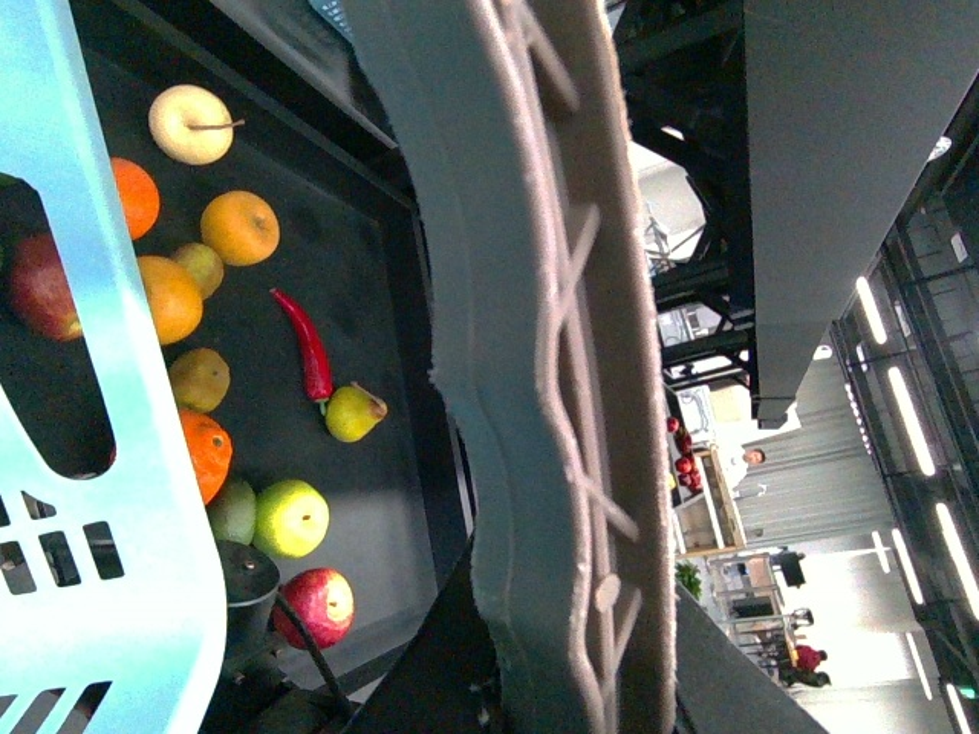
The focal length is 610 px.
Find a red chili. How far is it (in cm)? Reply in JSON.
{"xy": [306, 349], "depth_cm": 76.0}
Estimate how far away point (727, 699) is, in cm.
6.2
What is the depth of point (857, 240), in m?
0.50
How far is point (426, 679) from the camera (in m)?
0.06
